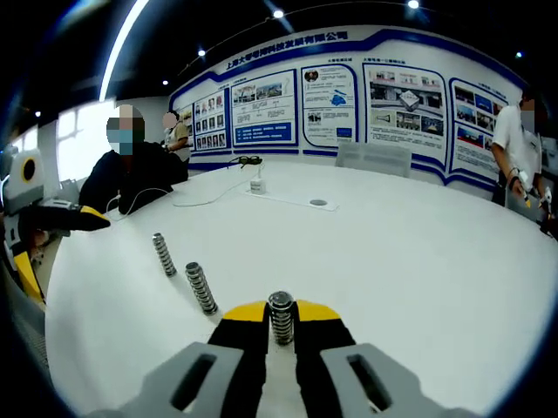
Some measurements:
How far away does the spot at pixel column 279, row 323 sit from the point where this was shot? [cm]
Answer:
about 10.6 cm
Straight-line distance, the spot at pixel column 279, row 323 to the spot at pixel column 250, row 105? [cm]
Answer:
about 284.1 cm
Does the spot at pixel column 241, row 77 or the spot at pixel column 363, row 308 sit farther from the camera?
Answer:
the spot at pixel column 241, row 77
How far from the camera would you say the spot at pixel column 163, row 345 is? [cm]
Answer:
about 10.6 cm
how far away is the spot at pixel column 250, row 105 from the camera in this shot
[cm]
Answer:
about 234.1 cm
Tell me how far into the scene the spot at pixel column 344, row 279 sits, measured from the camera. [cm]
Answer:
about 19.2 cm
The spot at pixel column 385, row 159 closer than 190 cm to the lens? Yes or no?
Answer:
yes
